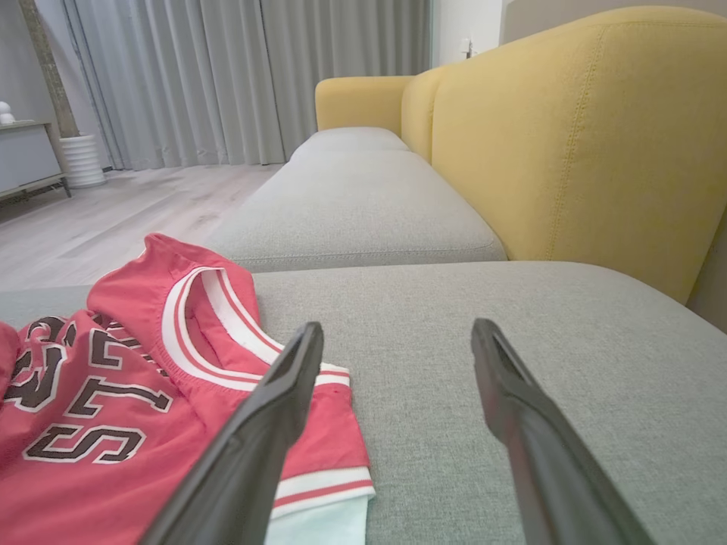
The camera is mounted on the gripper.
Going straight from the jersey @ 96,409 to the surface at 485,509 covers 23 cm.
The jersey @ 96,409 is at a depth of 23 cm.
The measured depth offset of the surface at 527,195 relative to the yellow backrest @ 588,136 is 11 cm.
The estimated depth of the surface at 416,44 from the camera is 335 cm.
